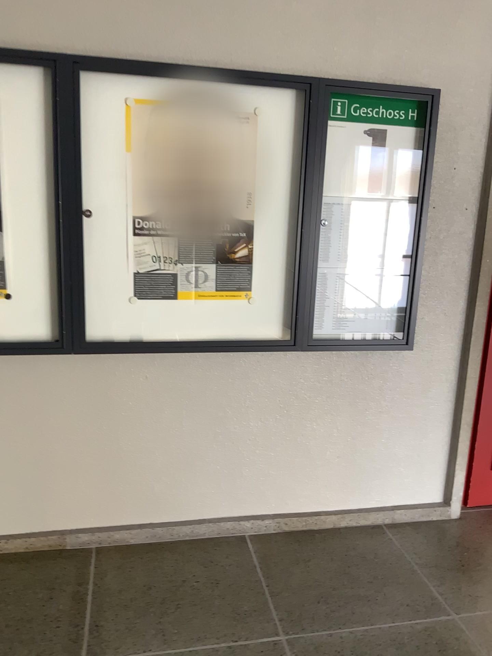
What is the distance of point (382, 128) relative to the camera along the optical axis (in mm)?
2326

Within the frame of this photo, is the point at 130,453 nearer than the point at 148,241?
No

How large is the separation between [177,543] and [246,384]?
0.77m

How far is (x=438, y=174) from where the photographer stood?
7.93ft

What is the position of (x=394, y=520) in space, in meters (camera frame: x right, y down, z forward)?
(0.73, 0.95, 2.69)

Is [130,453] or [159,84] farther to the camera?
[130,453]

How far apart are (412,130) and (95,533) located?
2.24 metres

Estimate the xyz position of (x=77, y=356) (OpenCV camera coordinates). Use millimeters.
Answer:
(-705, 125, 2270)

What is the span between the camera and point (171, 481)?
2467 mm

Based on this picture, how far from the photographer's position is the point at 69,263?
2.14 metres

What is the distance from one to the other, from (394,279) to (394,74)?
865mm

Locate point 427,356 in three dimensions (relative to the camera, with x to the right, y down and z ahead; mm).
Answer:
(862, 144, 2609)

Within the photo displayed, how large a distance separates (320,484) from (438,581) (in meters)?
0.64

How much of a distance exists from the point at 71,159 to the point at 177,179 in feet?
1.33

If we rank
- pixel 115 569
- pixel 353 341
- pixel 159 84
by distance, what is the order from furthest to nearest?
pixel 353 341
pixel 115 569
pixel 159 84

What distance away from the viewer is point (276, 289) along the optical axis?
2.39 m

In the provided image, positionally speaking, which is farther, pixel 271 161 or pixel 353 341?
pixel 353 341

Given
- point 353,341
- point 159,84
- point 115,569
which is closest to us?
point 159,84

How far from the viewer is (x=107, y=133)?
2.11 m

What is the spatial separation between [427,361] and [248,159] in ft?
4.15

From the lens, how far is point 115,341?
89.8 inches

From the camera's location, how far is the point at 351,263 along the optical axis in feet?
7.97

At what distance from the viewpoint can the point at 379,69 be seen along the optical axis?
2.28 meters
